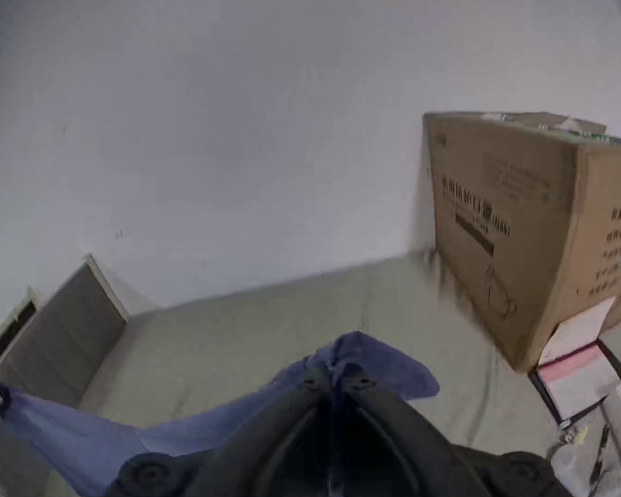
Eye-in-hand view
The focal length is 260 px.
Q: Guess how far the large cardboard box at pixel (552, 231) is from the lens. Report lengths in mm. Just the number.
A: 296
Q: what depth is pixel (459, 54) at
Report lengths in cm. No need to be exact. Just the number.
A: 61
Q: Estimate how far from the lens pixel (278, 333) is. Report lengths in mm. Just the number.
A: 779
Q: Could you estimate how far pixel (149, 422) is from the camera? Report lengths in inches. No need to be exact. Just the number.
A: 22
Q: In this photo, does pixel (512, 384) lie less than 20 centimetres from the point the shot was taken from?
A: no
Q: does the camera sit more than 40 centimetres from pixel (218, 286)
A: yes
